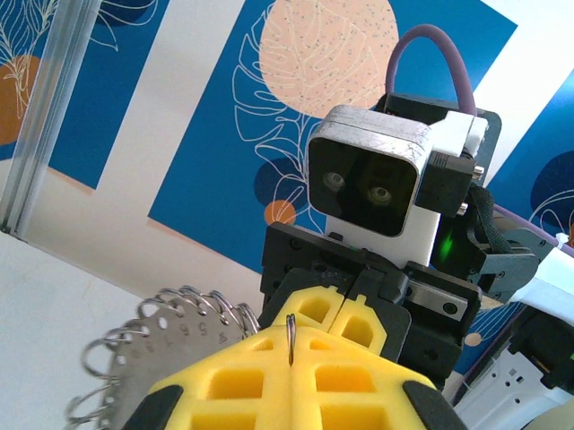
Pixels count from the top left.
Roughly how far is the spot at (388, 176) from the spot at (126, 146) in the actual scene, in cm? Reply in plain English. roughly 64.3 centimetres
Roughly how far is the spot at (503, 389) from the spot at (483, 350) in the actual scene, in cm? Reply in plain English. roughly 41.5 centimetres
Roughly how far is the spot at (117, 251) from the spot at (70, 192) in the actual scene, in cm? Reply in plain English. roughly 14.6 centimetres
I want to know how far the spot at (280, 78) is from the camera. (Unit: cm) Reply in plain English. 61.6 centimetres or so.
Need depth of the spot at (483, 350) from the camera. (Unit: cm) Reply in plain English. It's roughly 77.6 centimetres from the lens.
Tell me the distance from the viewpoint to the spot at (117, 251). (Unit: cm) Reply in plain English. It's roughly 72.2 centimetres from the lens.
